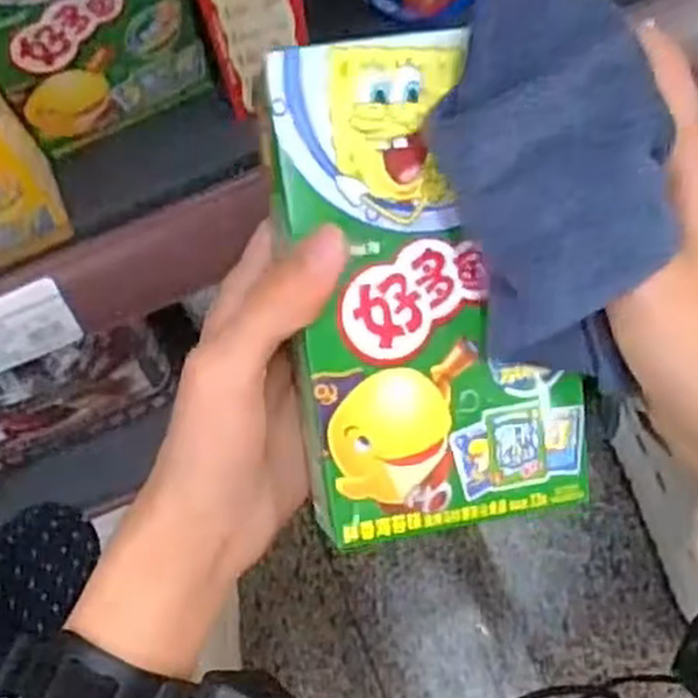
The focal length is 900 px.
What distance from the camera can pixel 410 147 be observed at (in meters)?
0.287

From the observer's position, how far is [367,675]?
74.1 centimetres

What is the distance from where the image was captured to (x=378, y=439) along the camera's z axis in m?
0.289

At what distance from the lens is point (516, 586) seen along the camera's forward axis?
75.5 centimetres

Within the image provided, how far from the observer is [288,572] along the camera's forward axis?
2.537 feet

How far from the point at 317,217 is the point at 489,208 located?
5.2 cm

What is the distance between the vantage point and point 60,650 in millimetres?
281

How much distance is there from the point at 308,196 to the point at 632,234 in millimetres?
93

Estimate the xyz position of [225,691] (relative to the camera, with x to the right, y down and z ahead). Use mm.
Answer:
(-41, 112, 277)

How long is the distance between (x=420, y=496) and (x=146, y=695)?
11.5cm

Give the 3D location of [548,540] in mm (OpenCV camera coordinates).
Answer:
(170, 168, 763)

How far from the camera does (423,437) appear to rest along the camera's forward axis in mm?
293

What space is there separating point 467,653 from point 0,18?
1.907ft

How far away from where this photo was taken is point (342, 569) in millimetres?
771

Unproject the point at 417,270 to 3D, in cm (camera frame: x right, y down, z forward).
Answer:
(2.1, -2.1, 29.0)

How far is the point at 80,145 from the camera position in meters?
0.460
